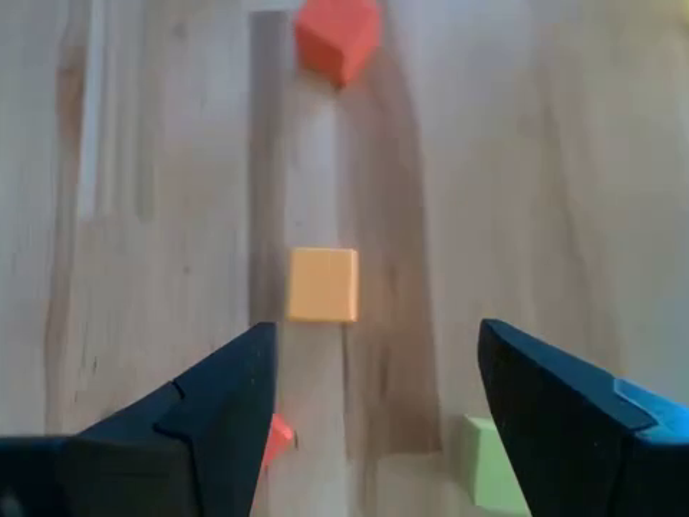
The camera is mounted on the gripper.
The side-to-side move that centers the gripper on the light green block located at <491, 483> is 48 millimeters right.
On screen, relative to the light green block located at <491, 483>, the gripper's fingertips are higher.
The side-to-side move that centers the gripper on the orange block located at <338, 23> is 12 millimeters left.
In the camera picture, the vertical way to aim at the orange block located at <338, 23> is up.
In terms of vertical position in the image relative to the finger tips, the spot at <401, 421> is further down.
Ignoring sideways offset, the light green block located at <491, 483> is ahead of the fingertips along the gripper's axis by 43 millimeters.
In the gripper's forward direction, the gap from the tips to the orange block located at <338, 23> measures 150 millimeters.
